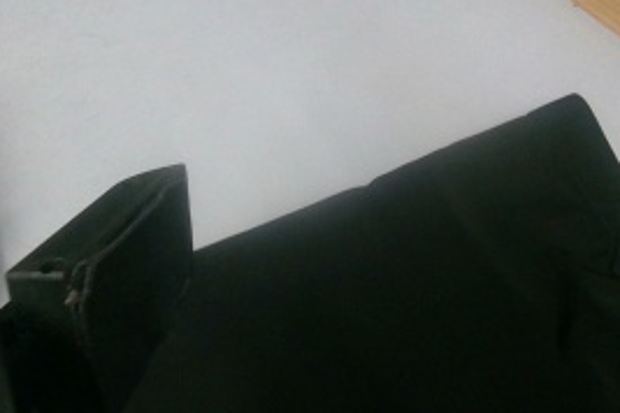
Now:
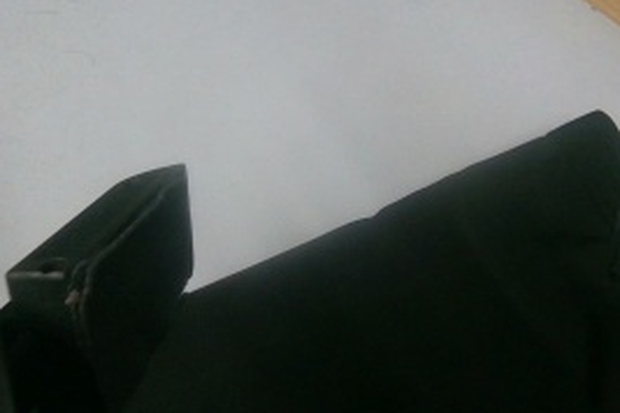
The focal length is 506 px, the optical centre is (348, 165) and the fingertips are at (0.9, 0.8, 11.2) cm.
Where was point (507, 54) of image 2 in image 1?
[492, 44]
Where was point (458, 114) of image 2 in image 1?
[445, 97]
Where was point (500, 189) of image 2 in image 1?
[483, 162]
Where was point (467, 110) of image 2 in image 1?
[454, 93]
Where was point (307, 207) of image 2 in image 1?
[305, 176]
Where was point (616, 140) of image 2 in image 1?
[592, 122]
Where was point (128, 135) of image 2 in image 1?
[139, 112]
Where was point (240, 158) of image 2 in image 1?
[243, 133]
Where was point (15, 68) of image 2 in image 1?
[32, 48]
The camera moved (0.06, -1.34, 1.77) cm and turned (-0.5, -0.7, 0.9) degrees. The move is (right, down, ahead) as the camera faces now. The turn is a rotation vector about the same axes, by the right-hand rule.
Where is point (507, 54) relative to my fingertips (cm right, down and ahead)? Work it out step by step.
Match in image 1: (492, 44)
Lens distortion: small
Corrected for the turn = (492, 44) rotated by (0.5, 0.7, -0.9) degrees = (497, 37)
Parallax in y = 37 − 54 = -17 px
Pixels from centre = 37 − 165 = -128 px
Depth = (focal length × move down − pixels from centre × move ahead) ÷ parallax = (506 × (-1.34) − (-128) × 1.77) ÷ (-17) = (-678.04 − (-226.56)) ÷ (-17) = -451.48 ÷ (-17) = 26.6 cm
Right of the camera = (x − centre x) × depth ÷ focal length = (507 − 348) × 26.6 ÷ 506 = 8.4 cm
Down from the camera = (y − centre y) × depth ÷ focal length = (54 − 165) × 26.6 ÷ 506 = -5.8 cm
Offset = (right, down, depth) − fingertips = (8.4, -5.8, 26.6) − (0.9, 0.8, 11.2) = (7.5, -6.6, 15.4) cm
Would closing now pinch that exact spot? no
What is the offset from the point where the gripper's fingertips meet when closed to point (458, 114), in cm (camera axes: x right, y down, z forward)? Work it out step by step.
Match in image 1: (445, 97)
Lens distortion: small
Corrected for the turn = (445, 97) rotated by (0.5, 0.7, -0.9) degrees = (450, 91)
Parallax in y = 91 − 114 = -23 px
Pixels from centre = 91 − 165 = -74 px
Depth = (focal length × move down − pixels from centre × move ahead) ÷ parallax = (506 × (-1.34) − (-74) × 1.77) ÷ (-23) = (-678.04 − (-130.98)) ÷ (-23) = -547.06 ÷ (-23) = 23.8 cm
Right of the camera = (x − centre x) × depth ÷ focal length = (458 − 348) × 23.8 ÷ 506 = 5.2 cm
Down from the camera = (y − centre y) × depth ÷ focal length = (114 − 165) × 23.8 ÷ 506 = -2.4 cm
Offset = (right, down, depth) − fingertips = (5.2, -2.4, 23.8) − (0.9, 0.8, 11.2) = (4.3, -3.2, 12.6) cm
Would closing now pinch that exact spot? no
